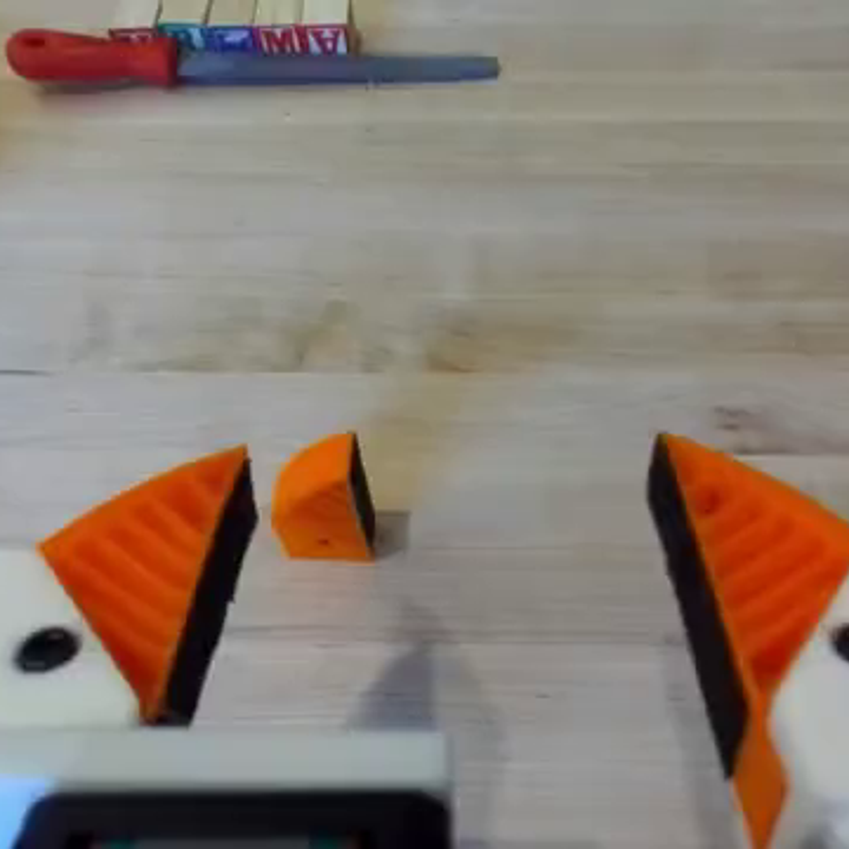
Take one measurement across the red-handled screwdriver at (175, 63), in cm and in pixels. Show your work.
Actual span ≈ 28.1 cm
Opposite edges: (8, 53), (457, 81)
Span in the image = √((457 - 8)² + (81 - 53)²) = 450 px
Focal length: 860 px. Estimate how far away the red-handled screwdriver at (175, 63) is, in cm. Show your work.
Distance = focal length · actual span / span in the image = 860 · 28.1 / 450 = 53.7 cm
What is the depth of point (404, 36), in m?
0.573
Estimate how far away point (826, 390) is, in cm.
42.6
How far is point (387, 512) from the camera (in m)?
0.401
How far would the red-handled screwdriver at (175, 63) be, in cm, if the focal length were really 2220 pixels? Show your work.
Distance = focal length · actual span / span in the image = 2220 · 28.1 / 450 = 138.6 cm
